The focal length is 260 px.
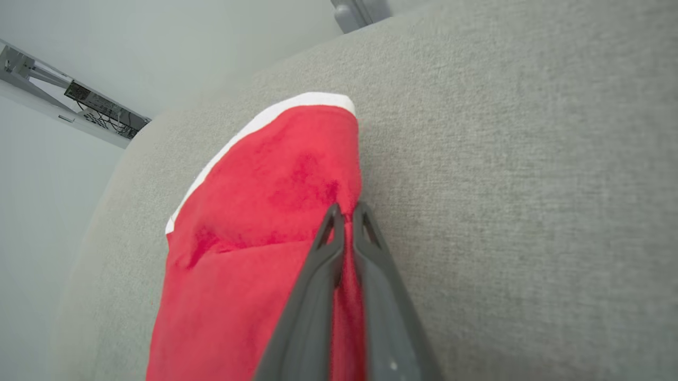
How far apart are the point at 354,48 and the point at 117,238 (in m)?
0.334

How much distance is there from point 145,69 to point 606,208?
1.084 meters

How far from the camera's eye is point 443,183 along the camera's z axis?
12.6 cm

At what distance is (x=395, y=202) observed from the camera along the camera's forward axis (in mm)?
134

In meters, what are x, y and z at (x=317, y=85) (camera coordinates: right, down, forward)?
(-0.018, -0.086, 0.218)

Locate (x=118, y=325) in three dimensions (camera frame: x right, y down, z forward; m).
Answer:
(-0.195, 0.121, 0.225)

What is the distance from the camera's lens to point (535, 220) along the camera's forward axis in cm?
10.1

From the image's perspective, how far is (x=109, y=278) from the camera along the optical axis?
270mm

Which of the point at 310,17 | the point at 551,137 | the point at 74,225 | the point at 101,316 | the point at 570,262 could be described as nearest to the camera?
the point at 570,262

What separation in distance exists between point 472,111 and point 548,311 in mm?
95

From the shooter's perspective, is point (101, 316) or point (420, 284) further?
point (101, 316)

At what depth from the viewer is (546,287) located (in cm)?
9.2

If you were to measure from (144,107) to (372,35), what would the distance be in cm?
117.2

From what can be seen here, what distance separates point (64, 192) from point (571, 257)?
1.146 metres

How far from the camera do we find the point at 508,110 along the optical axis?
0.412 ft

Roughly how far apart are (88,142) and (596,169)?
1.162 m

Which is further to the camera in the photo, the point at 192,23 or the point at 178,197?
the point at 192,23

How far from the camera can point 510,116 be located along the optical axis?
0.406 feet

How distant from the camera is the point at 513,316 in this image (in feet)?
0.305

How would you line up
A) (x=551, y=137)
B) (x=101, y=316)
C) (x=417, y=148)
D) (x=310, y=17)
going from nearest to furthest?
(x=551, y=137), (x=417, y=148), (x=101, y=316), (x=310, y=17)

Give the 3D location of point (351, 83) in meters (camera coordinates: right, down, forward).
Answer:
(0.010, -0.079, 0.195)

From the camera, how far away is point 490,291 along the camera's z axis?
9.9 cm

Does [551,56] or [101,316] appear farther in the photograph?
[101,316]
